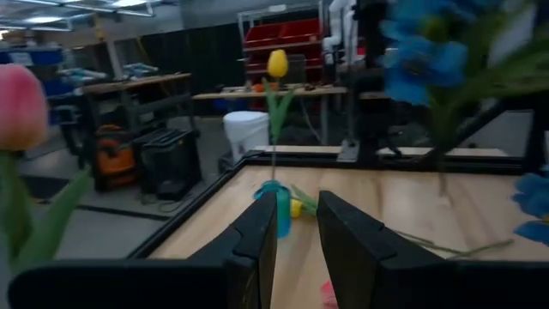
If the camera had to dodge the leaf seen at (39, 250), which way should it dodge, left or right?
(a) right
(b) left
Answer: (a) right
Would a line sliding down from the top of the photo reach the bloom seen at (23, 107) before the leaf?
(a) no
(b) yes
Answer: (b) yes
